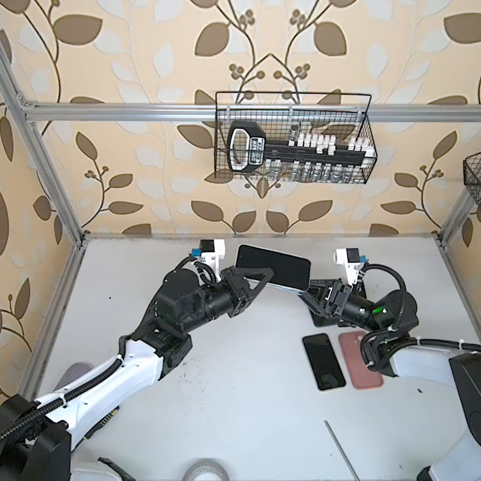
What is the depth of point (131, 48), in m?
0.841
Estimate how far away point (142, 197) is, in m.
1.147
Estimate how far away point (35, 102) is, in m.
0.928
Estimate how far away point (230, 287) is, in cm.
66.3
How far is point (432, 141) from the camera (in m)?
1.008
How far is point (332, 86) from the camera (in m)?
0.901
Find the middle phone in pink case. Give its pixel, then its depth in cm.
(327, 372), 93.3 cm
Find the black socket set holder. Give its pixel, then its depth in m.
(248, 150), 0.852 m
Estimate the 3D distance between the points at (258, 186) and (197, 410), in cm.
63.3
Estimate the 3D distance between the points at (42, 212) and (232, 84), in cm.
62.4
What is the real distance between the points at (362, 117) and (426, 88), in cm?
15.8
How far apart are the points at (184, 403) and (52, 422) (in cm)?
48.6
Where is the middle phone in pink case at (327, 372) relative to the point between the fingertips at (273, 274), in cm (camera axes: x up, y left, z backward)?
-23.7, -14.9, -20.3
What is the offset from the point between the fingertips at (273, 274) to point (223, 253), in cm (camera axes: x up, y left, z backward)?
3.9, 9.4, 1.1
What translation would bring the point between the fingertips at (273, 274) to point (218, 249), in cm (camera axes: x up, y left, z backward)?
4.6, 10.3, 1.7
